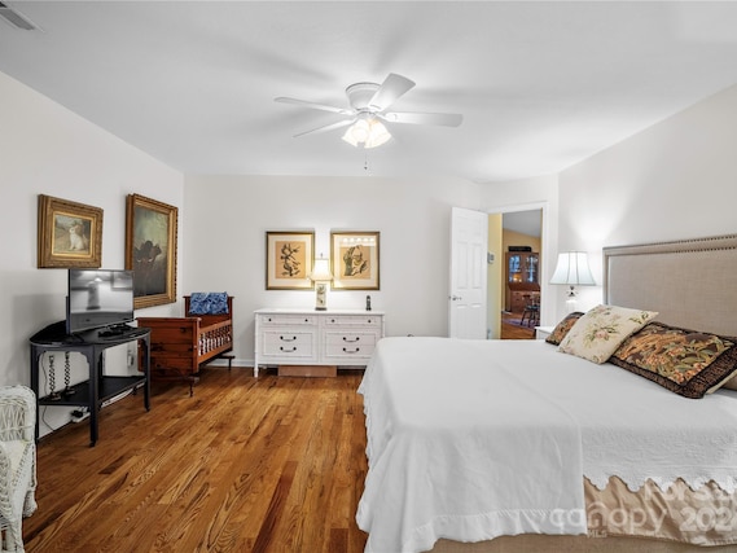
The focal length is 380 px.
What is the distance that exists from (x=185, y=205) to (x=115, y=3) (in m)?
3.45

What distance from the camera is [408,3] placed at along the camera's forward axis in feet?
5.72

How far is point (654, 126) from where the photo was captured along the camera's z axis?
3086 mm

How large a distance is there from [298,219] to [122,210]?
1.98m

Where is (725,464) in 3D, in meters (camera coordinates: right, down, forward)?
(1.39, 0.73, 1.49)

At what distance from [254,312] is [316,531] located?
3.34 m

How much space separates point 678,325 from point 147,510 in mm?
3529

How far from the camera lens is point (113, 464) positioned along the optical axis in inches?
95.2

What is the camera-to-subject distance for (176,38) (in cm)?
201

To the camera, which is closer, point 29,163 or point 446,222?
point 29,163

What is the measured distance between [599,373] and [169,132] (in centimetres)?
388

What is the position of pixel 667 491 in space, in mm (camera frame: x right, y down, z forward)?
(1155, 831, 1476)

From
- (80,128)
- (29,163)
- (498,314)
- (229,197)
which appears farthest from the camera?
(498,314)

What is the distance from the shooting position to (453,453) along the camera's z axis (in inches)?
55.8

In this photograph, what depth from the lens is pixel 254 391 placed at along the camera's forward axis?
3.94 metres

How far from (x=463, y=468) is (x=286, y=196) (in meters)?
4.24

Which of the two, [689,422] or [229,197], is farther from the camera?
[229,197]

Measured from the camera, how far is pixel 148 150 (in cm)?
399

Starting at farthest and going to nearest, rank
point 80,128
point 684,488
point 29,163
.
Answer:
1. point 80,128
2. point 29,163
3. point 684,488

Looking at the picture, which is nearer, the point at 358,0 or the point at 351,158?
the point at 358,0

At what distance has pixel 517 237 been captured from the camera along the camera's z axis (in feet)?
39.8

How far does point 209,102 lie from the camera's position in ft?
9.20

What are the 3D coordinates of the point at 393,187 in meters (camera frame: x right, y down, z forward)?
(0.32, -1.19, 5.05)
